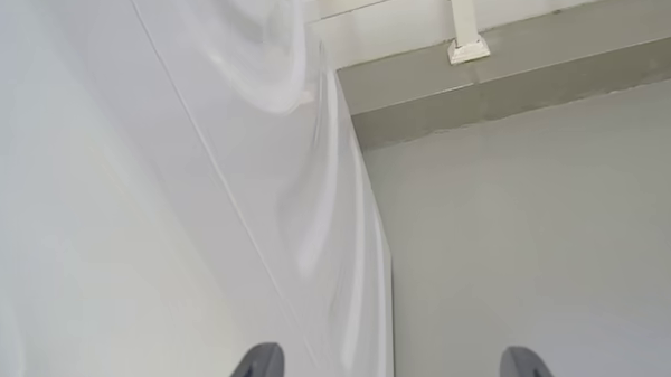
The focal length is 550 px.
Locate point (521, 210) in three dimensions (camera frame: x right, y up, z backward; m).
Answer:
(0.256, -0.031, -0.730)

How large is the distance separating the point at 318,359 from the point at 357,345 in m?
0.110

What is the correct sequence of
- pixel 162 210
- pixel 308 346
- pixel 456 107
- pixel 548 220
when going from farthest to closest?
pixel 456 107, pixel 548 220, pixel 308 346, pixel 162 210

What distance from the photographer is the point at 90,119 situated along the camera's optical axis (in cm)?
18.2

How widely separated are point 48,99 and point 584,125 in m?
0.842

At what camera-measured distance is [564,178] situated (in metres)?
0.765

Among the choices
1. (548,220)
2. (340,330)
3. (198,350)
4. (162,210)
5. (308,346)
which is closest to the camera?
(162,210)

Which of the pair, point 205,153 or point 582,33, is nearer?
point 205,153

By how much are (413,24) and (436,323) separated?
0.614 meters

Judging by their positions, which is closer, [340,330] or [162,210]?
[162,210]

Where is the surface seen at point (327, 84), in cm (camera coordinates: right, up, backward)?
(-0.5, 9.4, -52.8)

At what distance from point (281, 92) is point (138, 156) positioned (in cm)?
19.3

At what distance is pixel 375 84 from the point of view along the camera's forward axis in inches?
40.14

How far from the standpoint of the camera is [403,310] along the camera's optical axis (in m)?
0.631

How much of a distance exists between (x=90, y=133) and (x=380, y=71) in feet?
2.990

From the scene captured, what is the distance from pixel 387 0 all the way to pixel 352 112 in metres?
0.186

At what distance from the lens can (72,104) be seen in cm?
17.9

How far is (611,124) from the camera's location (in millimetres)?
844

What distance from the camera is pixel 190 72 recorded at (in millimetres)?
243

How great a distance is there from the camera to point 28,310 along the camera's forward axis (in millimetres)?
226

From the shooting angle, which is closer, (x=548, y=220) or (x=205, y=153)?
(x=205, y=153)

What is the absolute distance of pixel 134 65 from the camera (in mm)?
201

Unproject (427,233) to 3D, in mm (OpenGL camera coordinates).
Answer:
(131, -63, -750)
